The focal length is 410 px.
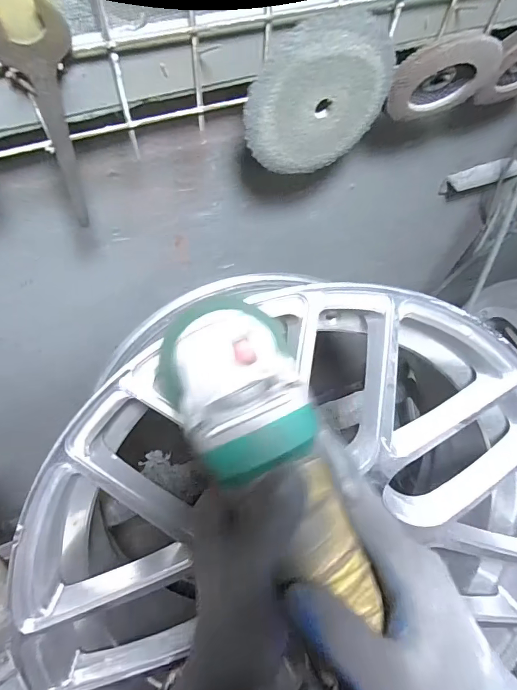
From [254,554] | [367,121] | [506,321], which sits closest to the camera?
[254,554]

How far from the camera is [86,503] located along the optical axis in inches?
14.76

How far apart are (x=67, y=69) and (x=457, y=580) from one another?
2.053 ft

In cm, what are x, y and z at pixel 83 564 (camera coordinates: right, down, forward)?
(-16.2, 20.3, 38.5)

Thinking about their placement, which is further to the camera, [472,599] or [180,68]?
[472,599]

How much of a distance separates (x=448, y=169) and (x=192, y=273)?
0.396 meters

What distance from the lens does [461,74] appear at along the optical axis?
1.149 feet

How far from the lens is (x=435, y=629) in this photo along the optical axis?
0.203 m

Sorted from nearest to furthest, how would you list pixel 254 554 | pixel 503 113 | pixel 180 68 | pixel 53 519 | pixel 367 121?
pixel 254 554, pixel 180 68, pixel 53 519, pixel 367 121, pixel 503 113

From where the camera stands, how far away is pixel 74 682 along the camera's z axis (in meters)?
0.357

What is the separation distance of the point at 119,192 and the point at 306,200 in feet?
0.783

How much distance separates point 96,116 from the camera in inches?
11.49

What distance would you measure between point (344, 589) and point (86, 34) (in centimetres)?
35.0

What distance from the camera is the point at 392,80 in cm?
34.4

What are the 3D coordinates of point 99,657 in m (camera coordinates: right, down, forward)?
(-0.140, 0.275, 0.367)

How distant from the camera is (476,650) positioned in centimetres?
20.6

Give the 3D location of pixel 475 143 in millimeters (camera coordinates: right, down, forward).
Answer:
(296, -274, 558)

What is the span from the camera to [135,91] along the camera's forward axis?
0.287m

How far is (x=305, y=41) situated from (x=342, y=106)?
69mm

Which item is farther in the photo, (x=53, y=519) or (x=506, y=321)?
(x=506, y=321)

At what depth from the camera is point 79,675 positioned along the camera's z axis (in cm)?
36.0

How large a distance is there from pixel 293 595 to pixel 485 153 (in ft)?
2.056

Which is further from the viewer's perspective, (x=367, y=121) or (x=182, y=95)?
(x=367, y=121)
